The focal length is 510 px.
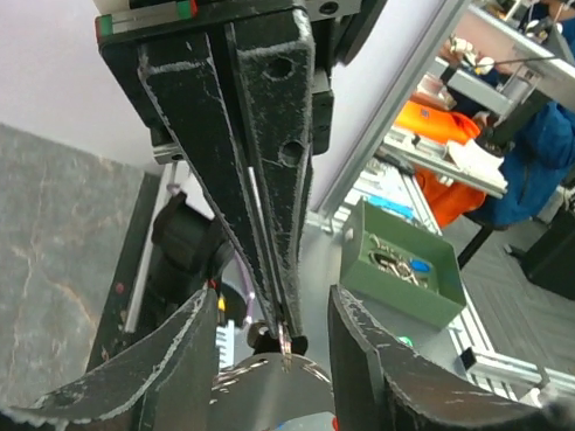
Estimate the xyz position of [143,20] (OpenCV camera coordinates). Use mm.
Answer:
(-41, -55, 144)

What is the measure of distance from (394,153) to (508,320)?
1.630 m

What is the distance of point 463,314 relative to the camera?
876 mm

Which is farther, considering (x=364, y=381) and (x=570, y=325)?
(x=570, y=325)

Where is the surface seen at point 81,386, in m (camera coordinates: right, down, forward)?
(-0.032, 0.027, 0.077)

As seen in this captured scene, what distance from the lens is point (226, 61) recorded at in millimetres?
150

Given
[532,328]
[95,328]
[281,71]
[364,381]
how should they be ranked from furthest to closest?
[532,328]
[95,328]
[281,71]
[364,381]

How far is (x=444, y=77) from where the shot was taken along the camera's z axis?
2.925 feet

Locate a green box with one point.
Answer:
(401, 262)

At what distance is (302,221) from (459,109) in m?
1.689

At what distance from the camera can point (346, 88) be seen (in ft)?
2.630

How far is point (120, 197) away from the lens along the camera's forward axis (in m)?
0.728

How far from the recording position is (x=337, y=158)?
87.0cm

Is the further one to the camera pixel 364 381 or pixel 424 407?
pixel 364 381

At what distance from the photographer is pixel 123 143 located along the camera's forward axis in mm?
814

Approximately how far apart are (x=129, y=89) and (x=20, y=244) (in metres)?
0.501

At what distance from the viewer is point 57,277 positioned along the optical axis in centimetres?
57.0

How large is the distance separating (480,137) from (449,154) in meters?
0.096
